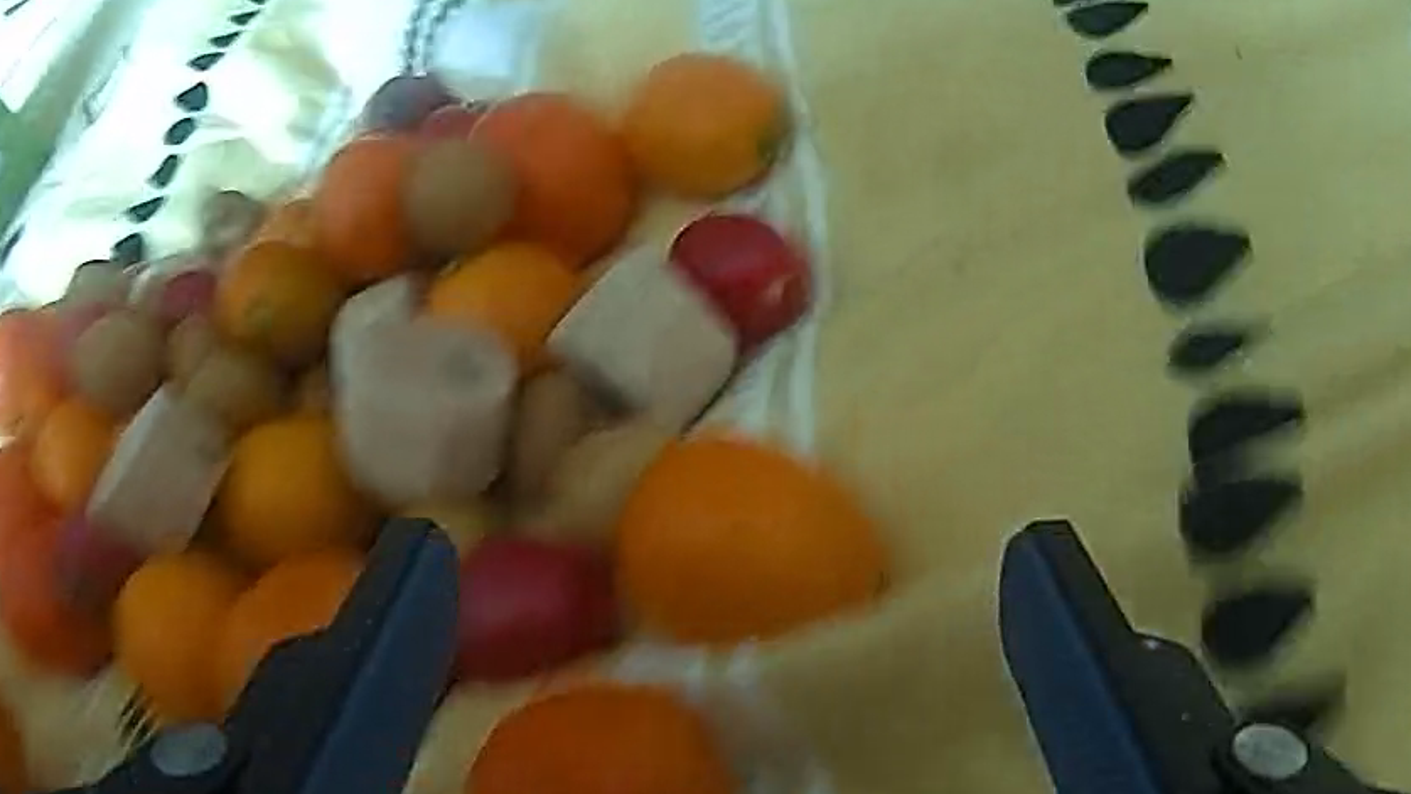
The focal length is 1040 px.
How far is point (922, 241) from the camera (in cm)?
19.4
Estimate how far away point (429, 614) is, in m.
0.099
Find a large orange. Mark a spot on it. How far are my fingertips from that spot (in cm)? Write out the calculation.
Where the fingertips would meet: at (720, 581), depth ≈ 12.9 cm
Large orange: at (734, 535), depth ≈ 15.0 cm
Forward = object depth - fingertip depth = 15.0 - 12.9 = 2.1 cm
Right of the fingertips ≈ 0.2 cm
Down from the fingertips ≈ -0.1 cm
Straight-line distance = √(forward² + right² + down²) = √(2.1² + 0.2² + (-0.1)²) = 2.1 cm
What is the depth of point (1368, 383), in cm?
13.1
